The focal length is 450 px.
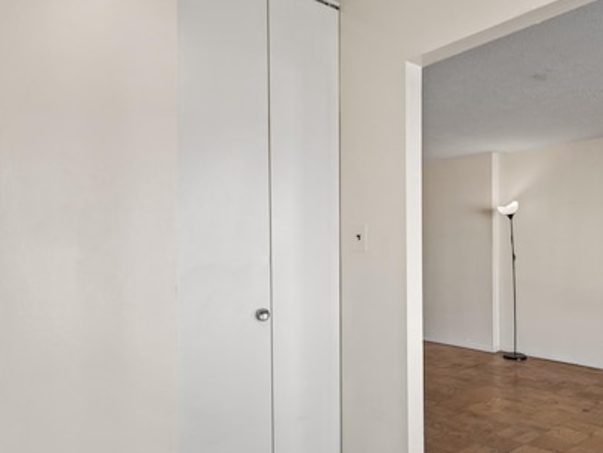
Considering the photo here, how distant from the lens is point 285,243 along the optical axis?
6.21ft

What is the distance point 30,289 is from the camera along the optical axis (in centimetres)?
132

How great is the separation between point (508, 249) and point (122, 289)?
4.70 m

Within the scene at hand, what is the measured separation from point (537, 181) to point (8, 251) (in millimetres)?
4943

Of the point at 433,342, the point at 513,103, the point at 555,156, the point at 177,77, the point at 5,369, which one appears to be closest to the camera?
the point at 5,369

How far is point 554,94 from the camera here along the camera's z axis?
3141mm

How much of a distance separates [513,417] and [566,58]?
2.45 metres

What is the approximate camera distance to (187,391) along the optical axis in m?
1.65

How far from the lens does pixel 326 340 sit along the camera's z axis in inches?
77.9

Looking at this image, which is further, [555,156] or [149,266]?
[555,156]

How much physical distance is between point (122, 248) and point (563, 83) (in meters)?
2.93

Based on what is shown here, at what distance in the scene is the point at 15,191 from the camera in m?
1.32

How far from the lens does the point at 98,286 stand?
55.3 inches

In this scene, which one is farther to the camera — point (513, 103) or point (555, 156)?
point (555, 156)

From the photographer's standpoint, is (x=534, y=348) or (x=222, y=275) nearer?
(x=222, y=275)

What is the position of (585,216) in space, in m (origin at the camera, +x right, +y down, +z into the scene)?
(2.97, -0.11, 4.34)

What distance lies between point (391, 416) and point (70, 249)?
4.21ft

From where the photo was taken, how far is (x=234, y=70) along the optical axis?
1821 millimetres

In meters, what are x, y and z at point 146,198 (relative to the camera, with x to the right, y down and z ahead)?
(-0.47, -0.08, 1.49)

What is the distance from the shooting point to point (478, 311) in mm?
5240

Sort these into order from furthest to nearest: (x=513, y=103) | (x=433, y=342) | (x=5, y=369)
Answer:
1. (x=433, y=342)
2. (x=513, y=103)
3. (x=5, y=369)

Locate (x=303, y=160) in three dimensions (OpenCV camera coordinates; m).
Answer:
(0.02, -0.27, 1.96)

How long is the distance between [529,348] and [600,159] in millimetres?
2185
